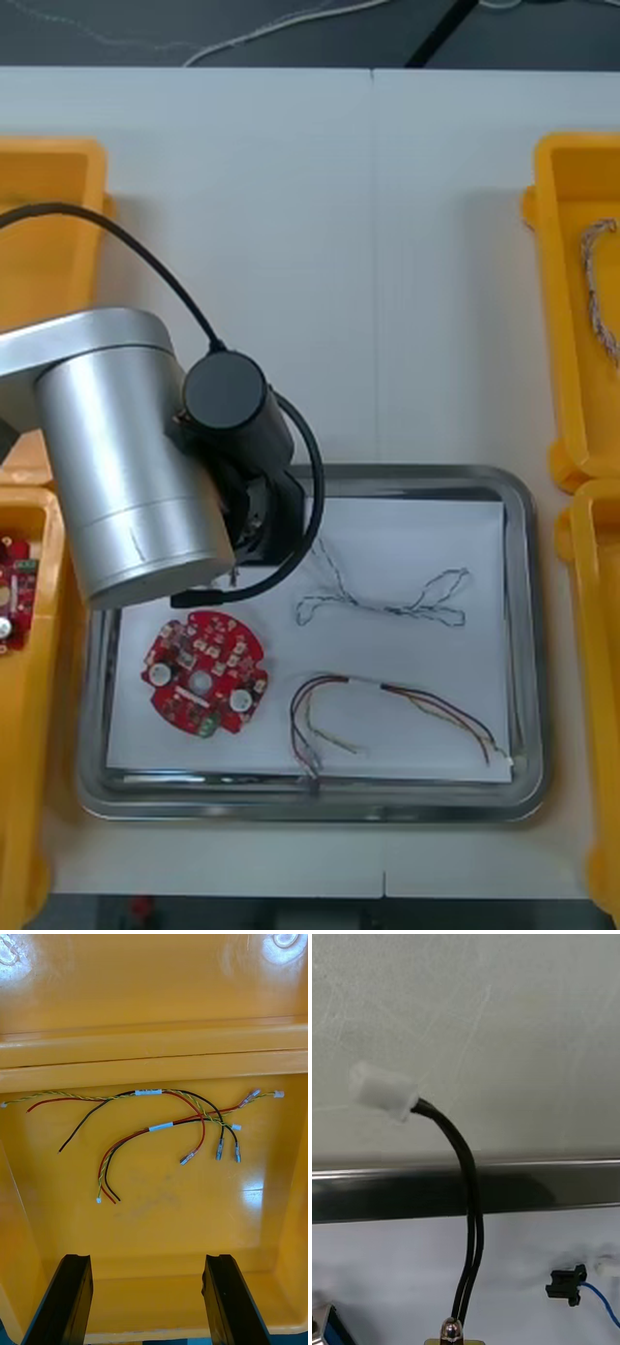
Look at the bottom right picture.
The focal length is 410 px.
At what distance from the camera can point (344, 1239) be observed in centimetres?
11.5

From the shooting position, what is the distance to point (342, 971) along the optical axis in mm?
103

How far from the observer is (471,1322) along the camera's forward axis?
127 millimetres

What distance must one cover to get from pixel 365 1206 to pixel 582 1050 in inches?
2.87

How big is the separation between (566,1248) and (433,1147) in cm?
5.2

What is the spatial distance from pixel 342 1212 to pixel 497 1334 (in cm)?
7.6

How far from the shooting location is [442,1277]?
0.122 metres

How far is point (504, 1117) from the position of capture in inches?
4.57

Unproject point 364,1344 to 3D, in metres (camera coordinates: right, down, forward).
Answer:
(-0.032, 0.065, 0.124)

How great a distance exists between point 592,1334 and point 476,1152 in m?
0.076

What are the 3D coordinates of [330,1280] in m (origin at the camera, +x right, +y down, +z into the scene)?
(-0.041, 0.042, 0.117)

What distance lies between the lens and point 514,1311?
12.8 centimetres

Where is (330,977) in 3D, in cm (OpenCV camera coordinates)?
(-3.4, -4.0, 10.3)

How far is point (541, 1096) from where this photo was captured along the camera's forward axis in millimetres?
116

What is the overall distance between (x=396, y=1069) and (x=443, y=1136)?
0.072 ft

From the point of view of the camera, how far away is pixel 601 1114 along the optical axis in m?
0.120

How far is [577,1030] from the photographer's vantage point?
114 millimetres

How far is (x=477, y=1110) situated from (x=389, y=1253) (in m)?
0.049
